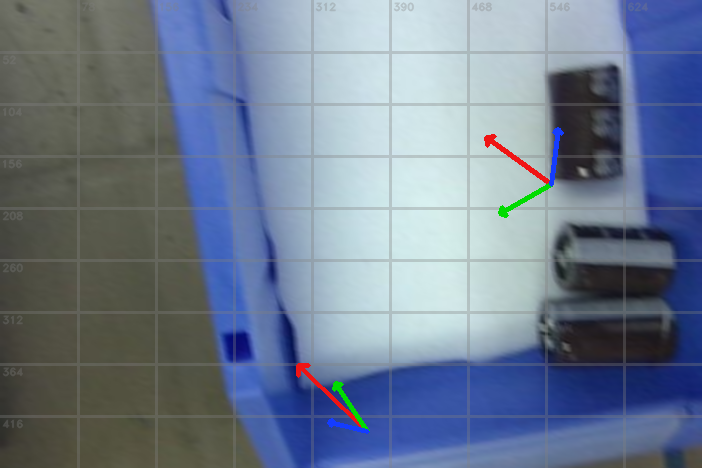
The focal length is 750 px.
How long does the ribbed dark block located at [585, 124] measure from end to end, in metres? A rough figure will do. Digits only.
0.05
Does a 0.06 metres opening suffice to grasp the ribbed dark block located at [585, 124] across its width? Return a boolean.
true
